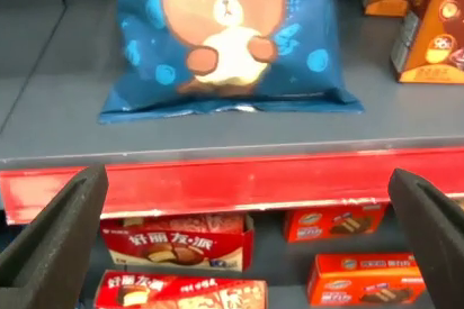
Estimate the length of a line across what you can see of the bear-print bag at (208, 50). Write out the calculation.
Real span ~ 14.4 cm
Edge pixels: (125, 54), (338, 44)
Span in the image = sqrt((338 - 125)**2 + (54 - 44)**2) = 213 px
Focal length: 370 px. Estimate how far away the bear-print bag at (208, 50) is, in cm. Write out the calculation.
Depth = focal length * real span / span in the image = 370 * 14.4 / 213 = 25.0 cm
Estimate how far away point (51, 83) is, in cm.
31.2
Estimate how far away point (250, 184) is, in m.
0.256
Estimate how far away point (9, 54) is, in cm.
34.5
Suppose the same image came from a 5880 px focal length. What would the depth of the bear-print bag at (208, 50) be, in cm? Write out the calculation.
Depth = focal length * real span / span in the image = 5880 * 14.4 / 213 = 397.5 cm
